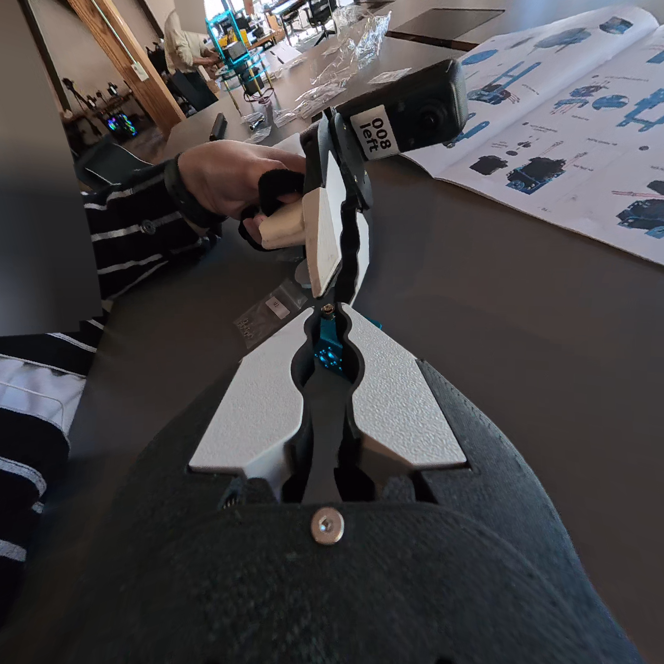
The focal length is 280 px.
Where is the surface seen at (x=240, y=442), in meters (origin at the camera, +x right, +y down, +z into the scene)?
(-0.023, 0.027, 0.069)

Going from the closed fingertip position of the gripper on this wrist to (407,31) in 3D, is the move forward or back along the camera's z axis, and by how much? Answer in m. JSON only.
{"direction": "forward", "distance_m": 0.421}

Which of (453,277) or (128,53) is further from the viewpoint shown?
(128,53)

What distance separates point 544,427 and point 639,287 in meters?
0.10

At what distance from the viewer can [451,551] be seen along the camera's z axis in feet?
0.15

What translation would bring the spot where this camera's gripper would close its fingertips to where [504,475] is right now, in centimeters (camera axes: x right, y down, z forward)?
(4.0, 4.5, -9.1)

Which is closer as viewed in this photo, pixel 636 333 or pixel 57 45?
pixel 636 333

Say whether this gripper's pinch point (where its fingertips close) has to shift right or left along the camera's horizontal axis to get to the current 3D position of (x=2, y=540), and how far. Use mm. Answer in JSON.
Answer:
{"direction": "left", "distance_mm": 192}

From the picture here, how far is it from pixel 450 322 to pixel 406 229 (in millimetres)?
104

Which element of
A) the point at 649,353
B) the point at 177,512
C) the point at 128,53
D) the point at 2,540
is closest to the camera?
the point at 177,512

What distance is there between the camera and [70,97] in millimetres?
4944

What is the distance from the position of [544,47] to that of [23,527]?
0.63m

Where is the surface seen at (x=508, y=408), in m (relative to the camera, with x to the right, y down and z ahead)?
(0.090, 0.039, 0.142)

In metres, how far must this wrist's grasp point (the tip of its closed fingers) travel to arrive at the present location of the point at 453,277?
0.10

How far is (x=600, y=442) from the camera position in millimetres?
123

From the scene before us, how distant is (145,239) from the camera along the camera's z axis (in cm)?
29.7

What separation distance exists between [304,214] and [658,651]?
0.22m

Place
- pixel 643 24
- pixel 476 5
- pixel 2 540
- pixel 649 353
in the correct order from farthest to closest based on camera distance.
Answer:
pixel 476 5
pixel 643 24
pixel 2 540
pixel 649 353

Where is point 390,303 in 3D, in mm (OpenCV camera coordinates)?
(43, -20, 203)

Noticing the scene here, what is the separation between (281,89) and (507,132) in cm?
60.8

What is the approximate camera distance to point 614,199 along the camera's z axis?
189mm

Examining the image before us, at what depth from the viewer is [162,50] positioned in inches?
192.74

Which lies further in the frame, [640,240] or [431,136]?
[431,136]

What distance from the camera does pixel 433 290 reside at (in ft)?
0.65

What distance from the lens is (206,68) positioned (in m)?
3.47

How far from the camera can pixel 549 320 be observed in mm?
159

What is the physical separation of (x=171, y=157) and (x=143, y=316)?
1.747ft
